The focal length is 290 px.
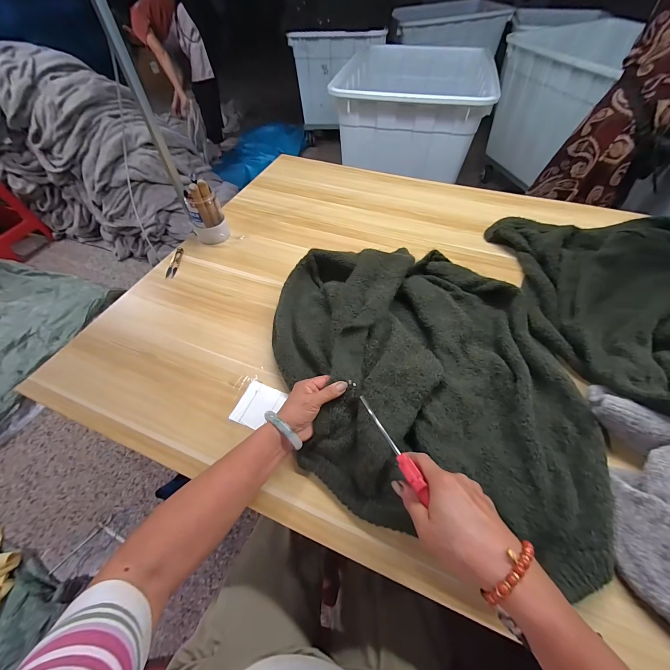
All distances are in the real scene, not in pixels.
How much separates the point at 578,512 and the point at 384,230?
2.174ft

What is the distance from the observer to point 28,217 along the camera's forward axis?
1.719m

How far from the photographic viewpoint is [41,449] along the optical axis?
3.642 feet

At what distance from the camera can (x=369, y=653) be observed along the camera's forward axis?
1.296ft

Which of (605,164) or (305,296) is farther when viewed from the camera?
(605,164)

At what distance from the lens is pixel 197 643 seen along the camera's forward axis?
16.38 inches

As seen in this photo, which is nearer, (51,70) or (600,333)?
(600,333)

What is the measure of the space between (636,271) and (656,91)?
0.623 metres

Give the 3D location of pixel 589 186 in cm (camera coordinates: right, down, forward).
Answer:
(84.9, -49.4, 97.5)

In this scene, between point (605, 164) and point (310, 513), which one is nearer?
point (310, 513)

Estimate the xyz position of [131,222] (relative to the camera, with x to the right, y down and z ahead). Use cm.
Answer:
(-112.1, -62.1, 161.3)

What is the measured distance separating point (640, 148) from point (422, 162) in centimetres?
78.9

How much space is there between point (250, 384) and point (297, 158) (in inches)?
32.81

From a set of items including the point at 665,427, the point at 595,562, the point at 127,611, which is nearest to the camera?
the point at 127,611

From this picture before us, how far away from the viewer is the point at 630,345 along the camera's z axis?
0.477 meters

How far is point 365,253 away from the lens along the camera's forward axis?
1.941ft

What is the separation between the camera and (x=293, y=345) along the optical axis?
1.719ft

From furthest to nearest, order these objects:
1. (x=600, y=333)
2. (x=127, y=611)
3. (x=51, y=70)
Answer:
(x=51, y=70) → (x=600, y=333) → (x=127, y=611)

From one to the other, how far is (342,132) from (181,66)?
1.558 metres

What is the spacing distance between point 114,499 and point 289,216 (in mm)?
1124

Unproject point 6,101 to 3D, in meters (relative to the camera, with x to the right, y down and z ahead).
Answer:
(-1.641, -1.166, 1.460)

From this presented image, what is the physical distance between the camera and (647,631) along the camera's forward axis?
1.076ft

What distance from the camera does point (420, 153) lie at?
4.588 feet
